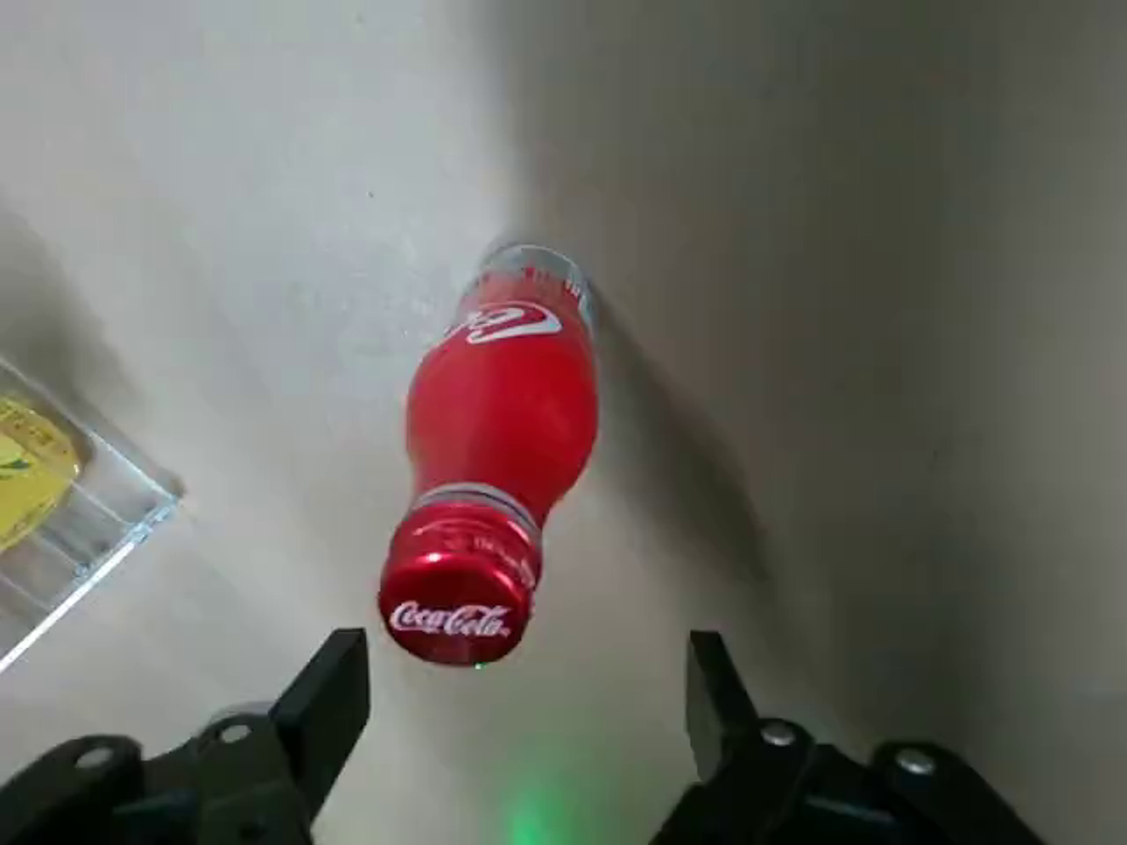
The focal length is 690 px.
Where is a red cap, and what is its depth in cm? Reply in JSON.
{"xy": [464, 555], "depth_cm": 11.6}
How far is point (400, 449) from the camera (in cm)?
31.6
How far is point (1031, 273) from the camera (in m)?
0.269
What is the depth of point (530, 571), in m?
0.123
